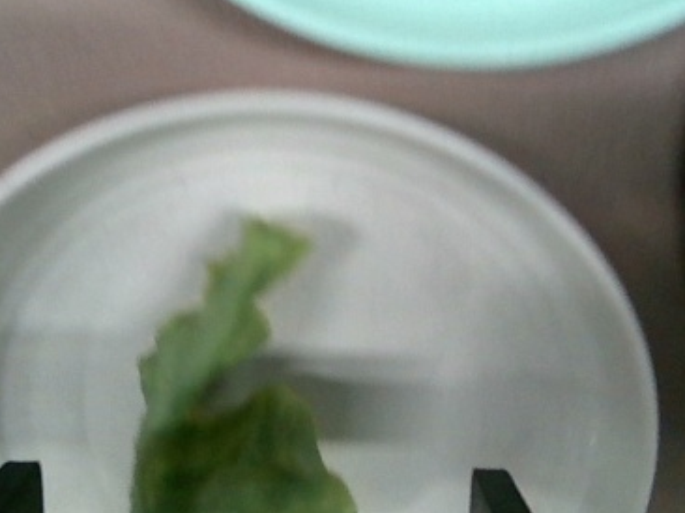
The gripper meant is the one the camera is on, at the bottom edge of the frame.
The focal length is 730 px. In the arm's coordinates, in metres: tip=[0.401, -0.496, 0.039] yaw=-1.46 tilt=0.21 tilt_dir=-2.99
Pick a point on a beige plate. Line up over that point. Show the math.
Beige plate: pixel (485, 315)
Where the gripper would land: (258, 494)
Gap right in the picture ≈ 0.058 m
Gap up in the picture ≈ 0.031 m
Picture right, in the arm's axes = (cos(yaw), sin(yaw)) = (cos(-1.46), sin(-1.46)) = (0.111, -0.994)
Picture up, in the arm's axes = (-sin(yaw), cos(yaw)) = (0.994, 0.111)
Move = gap right · picture right + gap up · picture up = 0.058 · (0.111, -0.994) + 0.031 · (0.994, 0.111) = (0.037, -0.054) m
Goal = tip + move = (0.401, -0.496) + (0.037, -0.054) = (0.438, -0.550) m
Distance to move = √(0.037² + (-0.054)²) = 0.065 m
Lined up already (within 0.02 m)? 0.065 ≥ 0.02, so no
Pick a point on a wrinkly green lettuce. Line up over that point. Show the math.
Wrinkly green lettuce: pixel (223, 465)
Where the gripper would land: (258, 494)
Gap right in the picture ≈ -0.008 m
Gap up in the picture ≈ 0.004 m
Picture right, in the arm's axes = (cos(yaw), sin(yaw)) = (cos(-1.46), sin(-1.46)) = (0.111, -0.994)
Picture up, in the arm's axes = (-sin(yaw), cos(yaw)) = (0.994, 0.111)
Move = gap right · picture right + gap up · picture up = -0.008 · (0.111, -0.994) + 0.004 · (0.994, 0.111) = (0.003, 0.008) m
Goal = tip + move = (0.401, -0.496) + (0.003, 0.008) = (0.404, -0.488) m
Distance to move = √(0.003² + 0.008²) = 0.009 m
Lined up already (within 0.02 m)? 0.009 < 0.02, so yes
